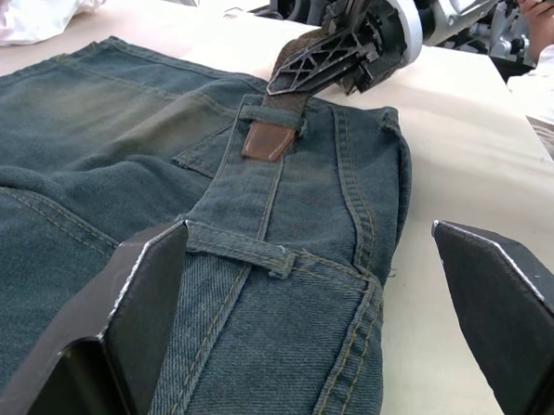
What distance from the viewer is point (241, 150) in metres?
0.263

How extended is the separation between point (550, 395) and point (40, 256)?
0.666 ft

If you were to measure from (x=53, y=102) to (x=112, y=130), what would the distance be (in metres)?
0.075

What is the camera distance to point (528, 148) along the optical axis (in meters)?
0.326

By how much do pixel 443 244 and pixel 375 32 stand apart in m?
0.223

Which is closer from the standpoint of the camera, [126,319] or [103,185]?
[126,319]

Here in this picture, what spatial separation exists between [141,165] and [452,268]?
205 mm

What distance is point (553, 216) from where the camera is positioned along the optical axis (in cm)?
25.0

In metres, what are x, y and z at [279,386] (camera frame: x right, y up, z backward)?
(0.001, -0.065, -0.131)

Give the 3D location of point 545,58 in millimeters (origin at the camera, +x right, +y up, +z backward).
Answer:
(686, 380, -917)

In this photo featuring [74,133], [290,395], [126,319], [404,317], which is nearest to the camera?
[126,319]

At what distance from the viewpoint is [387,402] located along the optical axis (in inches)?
5.75

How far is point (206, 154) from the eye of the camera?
10.25 inches

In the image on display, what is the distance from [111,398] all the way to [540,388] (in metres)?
0.074

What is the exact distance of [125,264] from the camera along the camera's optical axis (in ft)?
0.233

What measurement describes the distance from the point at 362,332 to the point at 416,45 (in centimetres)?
21.4

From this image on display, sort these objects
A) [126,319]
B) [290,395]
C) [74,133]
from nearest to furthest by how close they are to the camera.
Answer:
[126,319]
[290,395]
[74,133]

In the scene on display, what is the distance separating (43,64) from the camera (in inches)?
14.26

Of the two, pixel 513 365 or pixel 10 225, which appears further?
pixel 10 225

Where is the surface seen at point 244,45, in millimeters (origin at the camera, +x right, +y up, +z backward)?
(-41, 211, -477)

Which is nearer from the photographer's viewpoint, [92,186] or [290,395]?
[290,395]

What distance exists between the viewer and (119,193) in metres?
0.219

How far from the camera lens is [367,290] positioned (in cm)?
16.1
